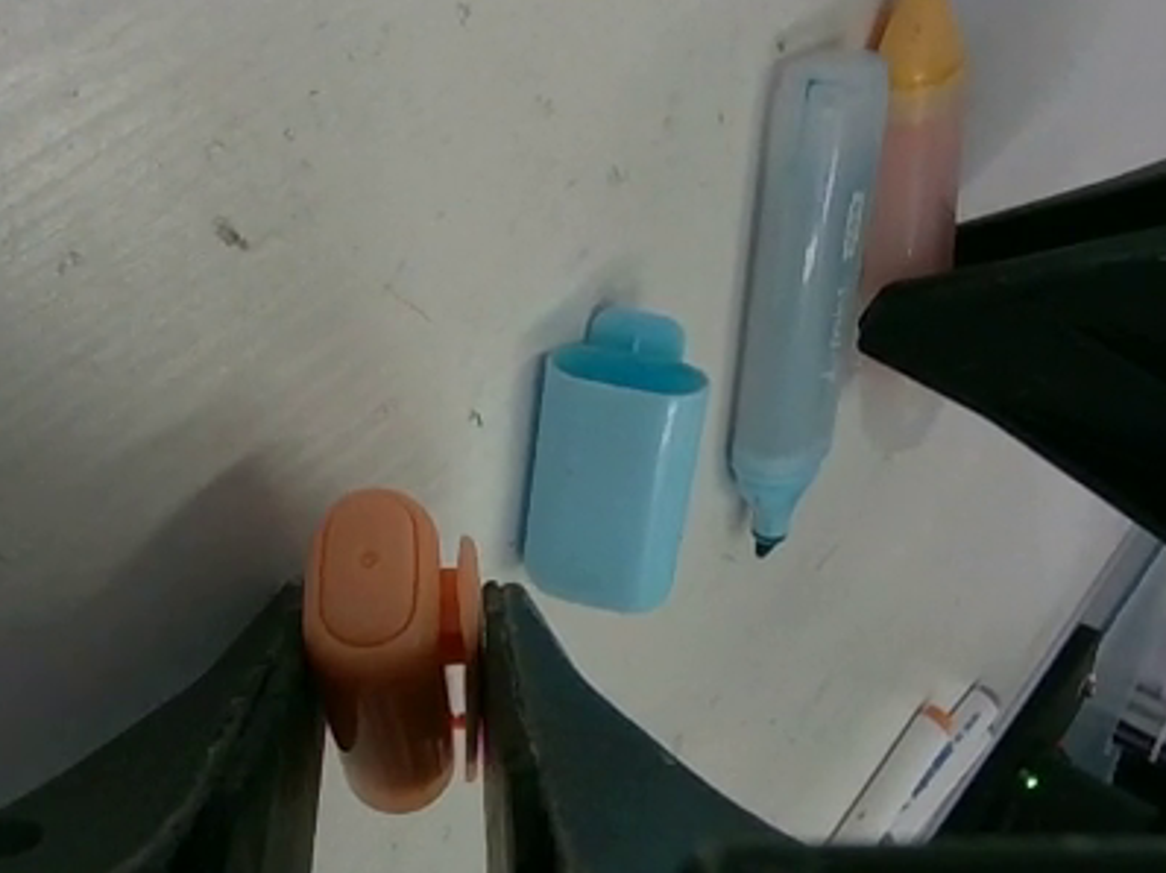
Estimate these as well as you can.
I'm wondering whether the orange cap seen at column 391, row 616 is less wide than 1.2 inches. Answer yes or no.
yes
